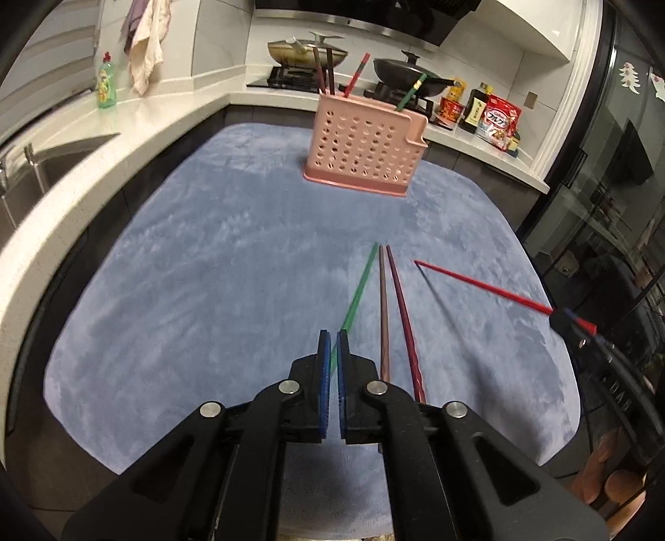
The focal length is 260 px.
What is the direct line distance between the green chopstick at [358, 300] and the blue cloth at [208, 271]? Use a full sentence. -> The green chopstick at [358, 300] and the blue cloth at [208, 271] are 0.157 metres apart.
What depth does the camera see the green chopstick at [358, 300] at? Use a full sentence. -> Looking through the camera, the green chopstick at [358, 300] is about 0.259 metres away.
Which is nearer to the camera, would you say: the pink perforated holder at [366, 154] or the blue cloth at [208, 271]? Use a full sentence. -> Looking at the pink perforated holder at [366, 154] and the blue cloth at [208, 271], what sits nearer the lens is the blue cloth.
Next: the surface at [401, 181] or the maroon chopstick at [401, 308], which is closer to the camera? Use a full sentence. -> Measured from the camera, the closer of the surface at [401, 181] and the maroon chopstick at [401, 308] is the maroon chopstick at [401, 308].
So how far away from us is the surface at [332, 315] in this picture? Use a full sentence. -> In camera coordinates, the surface at [332, 315] has a depth of 0.240 metres.
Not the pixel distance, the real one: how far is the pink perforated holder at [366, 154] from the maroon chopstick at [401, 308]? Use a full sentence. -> As the crow flies, the pink perforated holder at [366, 154] to the maroon chopstick at [401, 308] is 0.241 metres.
